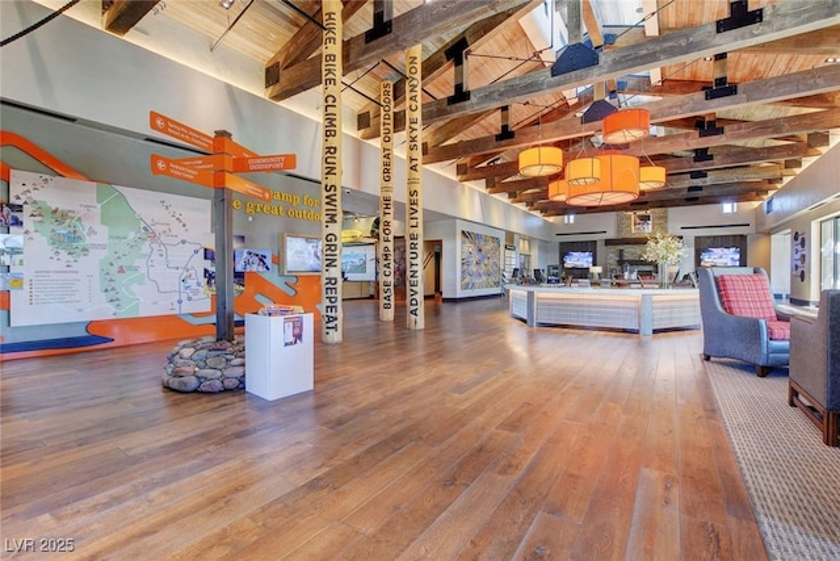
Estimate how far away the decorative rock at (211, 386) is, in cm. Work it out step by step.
Edges: (198, 389), (223, 386)
True span ~ 22.2 cm
Apparent span = sqrt((223 - 198)**2 + (389 - 386)**2) = 25 px
Focal length ~ 380 px
Distance = focal length * true span / apparent span = 380 * 22.2 / 25 = 337.4 cm
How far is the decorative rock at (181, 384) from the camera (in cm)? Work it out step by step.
Edges: (163, 385), (200, 383)
True span ~ 31.9 cm
Apparent span = sqrt((200 - 163)**2 + (385 - 383)**2) = 37 px
Distance = focal length * true span / apparent span = 380 * 31.9 / 37 = 327.6 cm
